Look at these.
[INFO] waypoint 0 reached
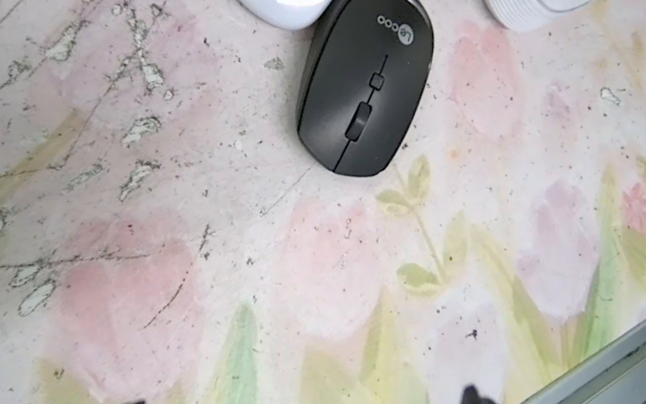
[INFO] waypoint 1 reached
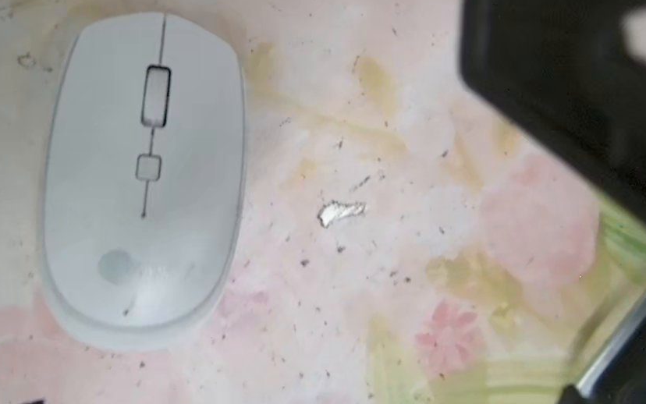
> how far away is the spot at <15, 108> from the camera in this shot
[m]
0.158
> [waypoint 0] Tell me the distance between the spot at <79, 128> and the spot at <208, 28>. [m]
0.071
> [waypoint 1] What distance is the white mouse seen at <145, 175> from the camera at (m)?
0.147
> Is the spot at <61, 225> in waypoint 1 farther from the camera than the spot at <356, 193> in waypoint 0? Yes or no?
No
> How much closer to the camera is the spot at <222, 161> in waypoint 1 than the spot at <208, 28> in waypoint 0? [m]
0.078
